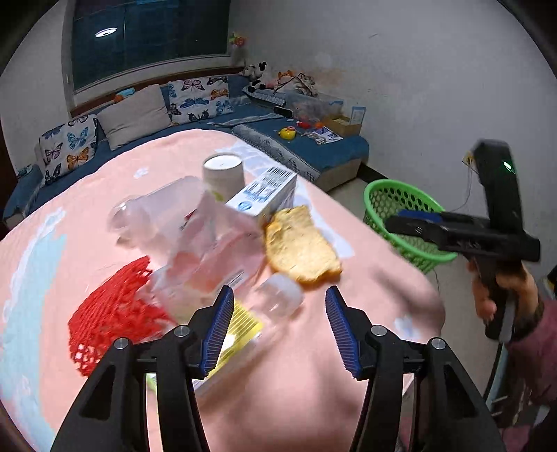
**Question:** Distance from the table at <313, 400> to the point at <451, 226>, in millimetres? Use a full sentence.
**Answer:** The point at <451, 226> and the table at <313, 400> sit about 194 mm from each other.

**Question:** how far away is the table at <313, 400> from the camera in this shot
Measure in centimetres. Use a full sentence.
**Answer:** The z-distance from the camera to the table at <313, 400> is 15.2 cm.

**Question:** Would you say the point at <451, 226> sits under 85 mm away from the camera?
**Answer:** No

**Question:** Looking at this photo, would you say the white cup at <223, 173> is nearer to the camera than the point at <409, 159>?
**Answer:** Yes

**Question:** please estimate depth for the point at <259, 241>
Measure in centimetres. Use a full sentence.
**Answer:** The distance from the camera to the point at <259, 241> is 23.0 cm.

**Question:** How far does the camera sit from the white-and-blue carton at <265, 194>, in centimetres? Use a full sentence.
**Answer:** The depth of the white-and-blue carton at <265, 194> is 24.6 cm.

